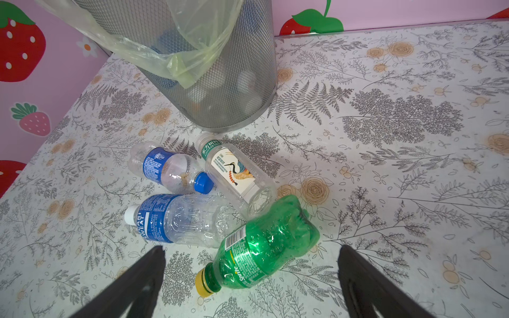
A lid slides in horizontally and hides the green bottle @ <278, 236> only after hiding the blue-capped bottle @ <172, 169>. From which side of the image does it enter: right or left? left
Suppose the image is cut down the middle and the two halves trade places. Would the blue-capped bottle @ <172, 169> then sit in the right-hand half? yes
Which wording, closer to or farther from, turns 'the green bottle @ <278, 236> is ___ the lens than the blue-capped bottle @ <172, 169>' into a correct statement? closer to
